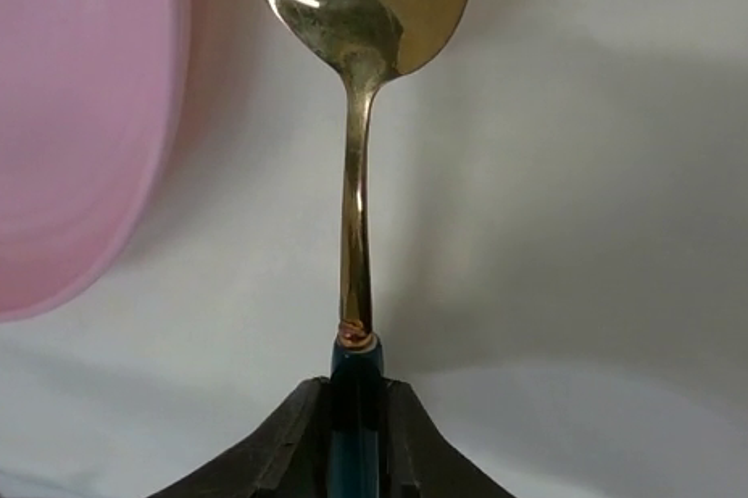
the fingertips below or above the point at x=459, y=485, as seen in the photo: above
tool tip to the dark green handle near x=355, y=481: 2 centimetres
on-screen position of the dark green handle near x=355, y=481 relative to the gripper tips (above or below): below
